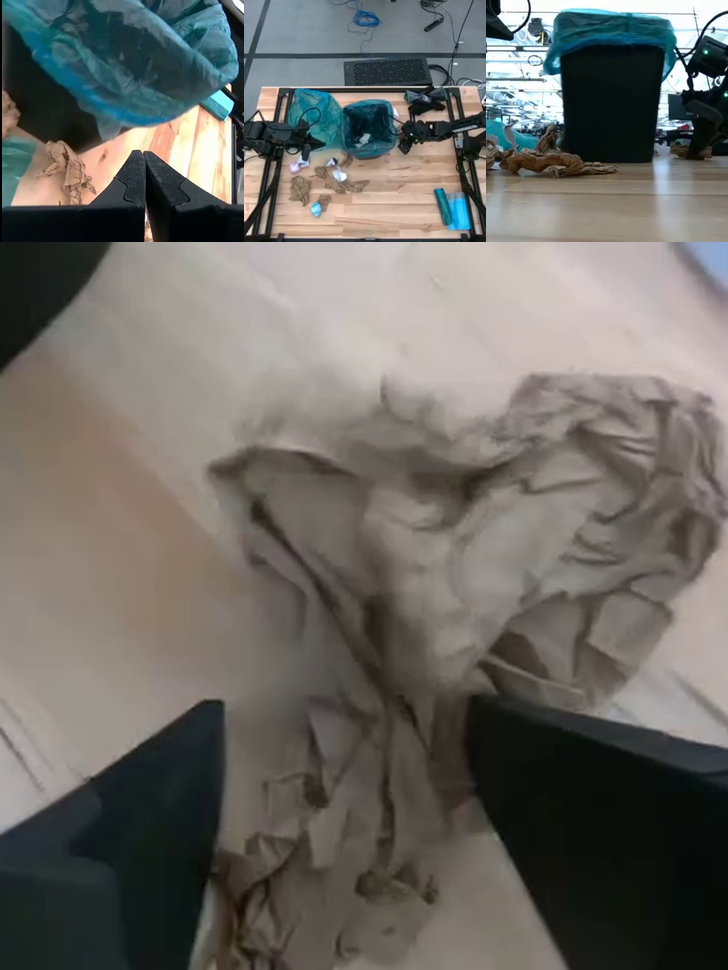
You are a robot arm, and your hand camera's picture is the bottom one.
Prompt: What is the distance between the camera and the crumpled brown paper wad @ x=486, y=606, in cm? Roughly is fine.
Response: approximately 10 centimeters

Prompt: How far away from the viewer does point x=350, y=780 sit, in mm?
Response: approximately 99 millimeters

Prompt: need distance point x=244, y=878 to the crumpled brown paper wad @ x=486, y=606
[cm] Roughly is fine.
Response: approximately 6 centimeters

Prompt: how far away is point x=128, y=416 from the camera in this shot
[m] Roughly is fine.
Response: approximately 0.12 meters

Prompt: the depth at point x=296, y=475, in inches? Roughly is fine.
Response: approximately 4 inches

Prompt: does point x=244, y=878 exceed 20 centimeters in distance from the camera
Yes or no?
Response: no

